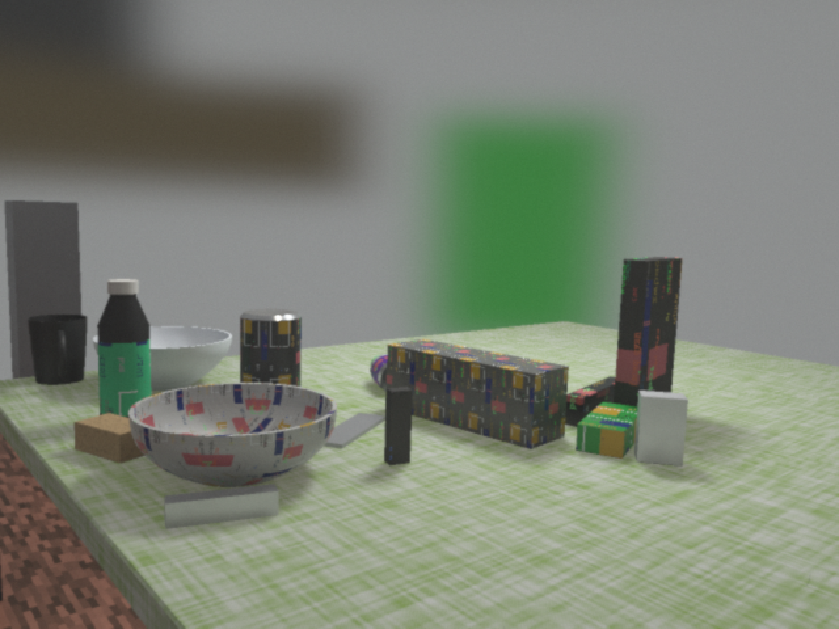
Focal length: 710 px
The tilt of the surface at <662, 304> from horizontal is 90°.
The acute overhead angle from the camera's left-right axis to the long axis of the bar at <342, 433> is 70°.
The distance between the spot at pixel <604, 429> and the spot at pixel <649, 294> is 0.176 m.
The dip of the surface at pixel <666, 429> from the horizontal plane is 90°.
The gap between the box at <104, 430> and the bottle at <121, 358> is 0.032 m.
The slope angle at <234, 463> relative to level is 64°.
